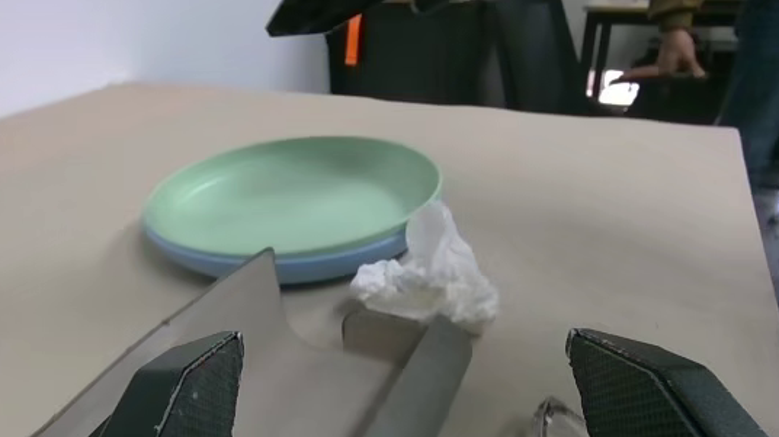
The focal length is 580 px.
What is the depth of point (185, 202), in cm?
42.3
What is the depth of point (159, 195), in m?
0.402
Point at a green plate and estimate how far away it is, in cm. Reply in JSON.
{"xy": [305, 196], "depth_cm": 42.9}
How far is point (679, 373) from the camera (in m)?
0.075
